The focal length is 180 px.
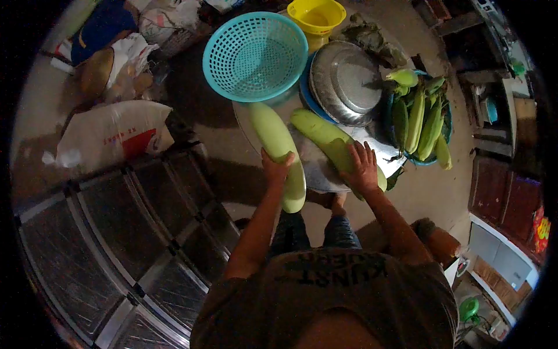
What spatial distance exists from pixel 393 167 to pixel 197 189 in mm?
999

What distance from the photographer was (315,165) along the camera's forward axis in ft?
2.11

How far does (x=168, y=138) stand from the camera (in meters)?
0.76

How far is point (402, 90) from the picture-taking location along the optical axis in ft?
1.38

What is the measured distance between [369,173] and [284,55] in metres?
0.48

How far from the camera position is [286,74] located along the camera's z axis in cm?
54.0

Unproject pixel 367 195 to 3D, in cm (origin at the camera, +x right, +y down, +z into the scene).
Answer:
(23.5, 5.4, 46.3)

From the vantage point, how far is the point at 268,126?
510mm

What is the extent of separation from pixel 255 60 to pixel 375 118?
475 millimetres

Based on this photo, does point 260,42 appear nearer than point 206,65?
No

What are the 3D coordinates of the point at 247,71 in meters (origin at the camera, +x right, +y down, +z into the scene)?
(-0.127, -0.370, 0.549)

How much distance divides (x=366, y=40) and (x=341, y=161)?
1.546 ft

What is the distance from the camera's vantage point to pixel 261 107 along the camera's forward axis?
502 mm

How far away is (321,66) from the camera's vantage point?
0.42m

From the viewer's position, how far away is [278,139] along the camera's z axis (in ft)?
1.69

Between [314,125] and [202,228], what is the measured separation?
701 millimetres

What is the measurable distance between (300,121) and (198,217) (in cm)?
68.1

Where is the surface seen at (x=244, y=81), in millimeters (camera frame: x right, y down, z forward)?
(-136, -332, 559)

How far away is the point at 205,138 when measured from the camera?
4.032ft
